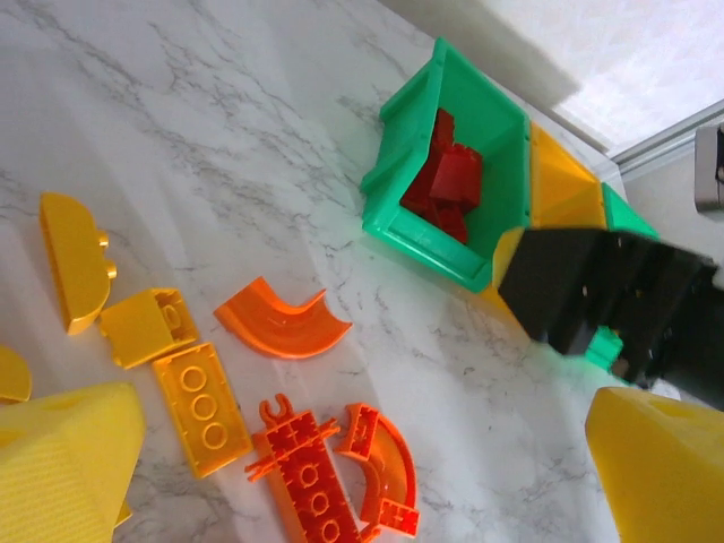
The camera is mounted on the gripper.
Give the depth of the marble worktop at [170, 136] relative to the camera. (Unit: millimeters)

Maybe 287 mm.

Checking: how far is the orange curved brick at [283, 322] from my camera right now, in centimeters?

Approximately 27.5 cm.

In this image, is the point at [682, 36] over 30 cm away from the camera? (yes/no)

Yes

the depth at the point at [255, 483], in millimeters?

It's 247 mm away.

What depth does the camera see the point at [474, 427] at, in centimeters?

The depth is 35.7 cm.

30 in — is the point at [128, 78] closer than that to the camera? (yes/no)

Yes

